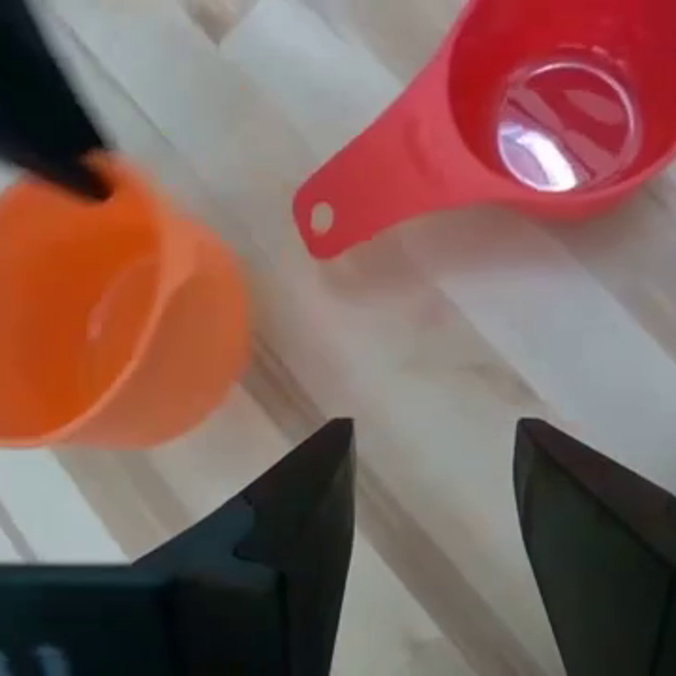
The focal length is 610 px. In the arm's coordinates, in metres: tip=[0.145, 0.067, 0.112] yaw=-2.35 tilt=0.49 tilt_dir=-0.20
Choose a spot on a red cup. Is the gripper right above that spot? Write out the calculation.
Red cup: at (569, 113)
Where the gripper would land: (501, 408)
Error right in the image ≈ 0.025 m
Error up in the image ≈ 0.108 m
Image right, in the arm's axes = (cos(yaw), sin(yaw)) = (cos(-2.35), sin(-2.35)) = (-0.703, -0.711)
Image up, in the arm's axes = (-sin(yaw), cos(yaw)) = (0.711, -0.703)
Move = error right × image right + error up × image up = 0.025 × (-0.703, -0.711) + 0.108 × (0.711, -0.703) = (0.059, -0.094) m
Target = tip + move = (0.145, 0.067) + (0.059, -0.094) = (0.204, -0.027) m
Distance to move = √(0.059² + (-0.094)²) = 0.111 m
Lined up (within 0.02 m)? 0.111 ≥ 0.02, so no
